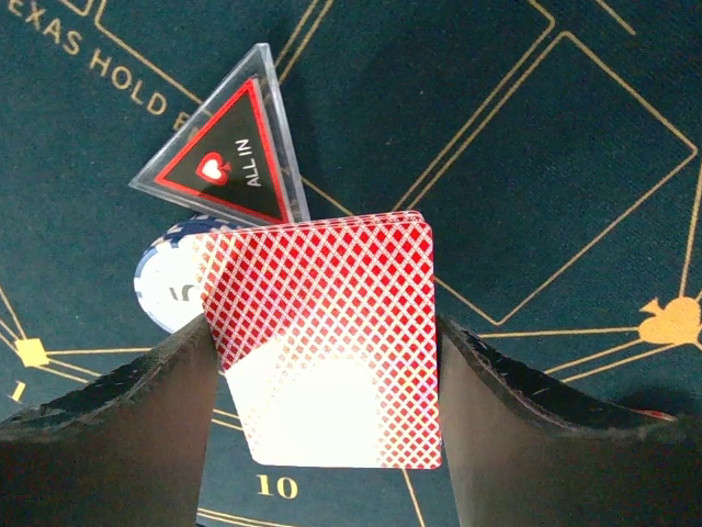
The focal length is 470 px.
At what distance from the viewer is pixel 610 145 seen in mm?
158

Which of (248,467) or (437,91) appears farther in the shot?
(248,467)

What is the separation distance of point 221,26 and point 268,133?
0.04 metres

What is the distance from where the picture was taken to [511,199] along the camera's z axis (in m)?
0.17

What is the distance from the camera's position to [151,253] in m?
0.16

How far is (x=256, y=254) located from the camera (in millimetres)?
121

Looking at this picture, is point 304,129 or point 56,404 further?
point 304,129

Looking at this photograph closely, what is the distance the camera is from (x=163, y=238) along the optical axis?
15.8 centimetres

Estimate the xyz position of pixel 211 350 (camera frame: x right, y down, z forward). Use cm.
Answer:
(-3.9, 2.4, 12.8)

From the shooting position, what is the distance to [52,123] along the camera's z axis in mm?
175

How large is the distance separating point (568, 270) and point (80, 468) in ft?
0.55

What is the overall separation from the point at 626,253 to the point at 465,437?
0.355 feet

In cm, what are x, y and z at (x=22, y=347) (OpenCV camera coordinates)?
(-16.7, 4.3, 22.9)

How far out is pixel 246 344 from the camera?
132 millimetres

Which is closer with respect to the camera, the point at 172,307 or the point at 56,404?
the point at 56,404

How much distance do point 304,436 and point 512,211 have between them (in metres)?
0.10

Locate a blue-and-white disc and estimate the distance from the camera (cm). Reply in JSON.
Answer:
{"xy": [166, 288], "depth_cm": 16.3}

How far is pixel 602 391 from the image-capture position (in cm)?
20.0
